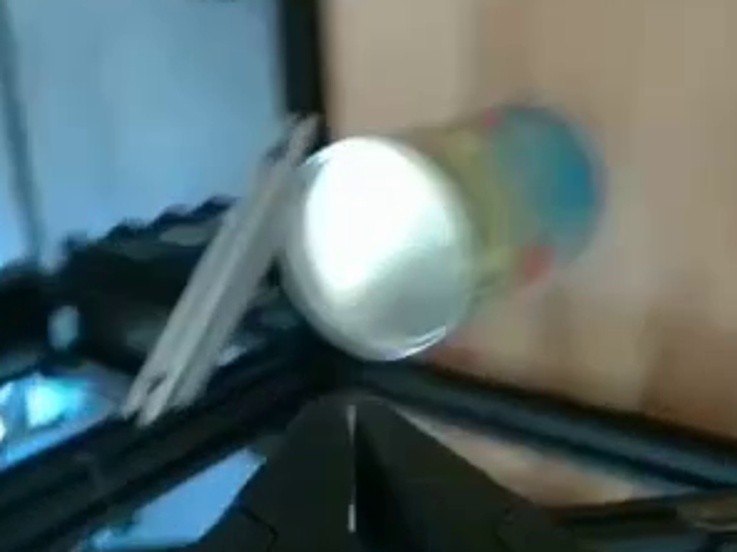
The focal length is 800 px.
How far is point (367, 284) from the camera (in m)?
0.25
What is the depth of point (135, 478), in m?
0.30
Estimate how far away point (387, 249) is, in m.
0.24
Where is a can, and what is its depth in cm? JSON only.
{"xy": [439, 217], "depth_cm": 22.4}
